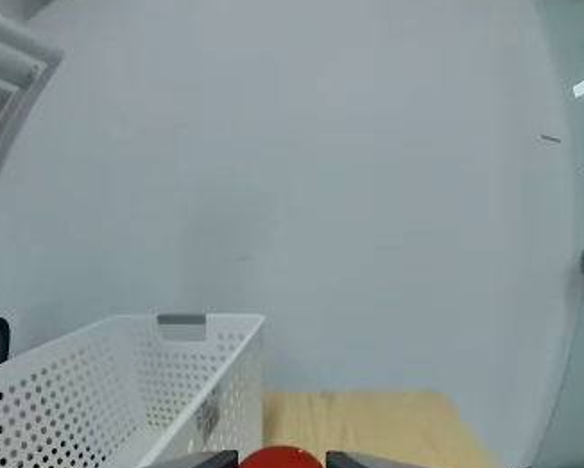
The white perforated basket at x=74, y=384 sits 25.6 cm from the camera.
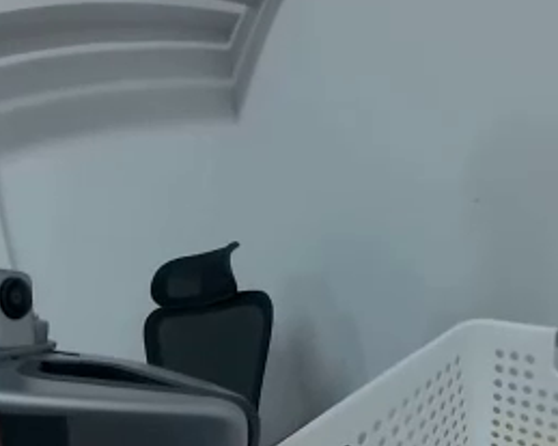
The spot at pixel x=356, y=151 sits 99.2 cm from the camera.
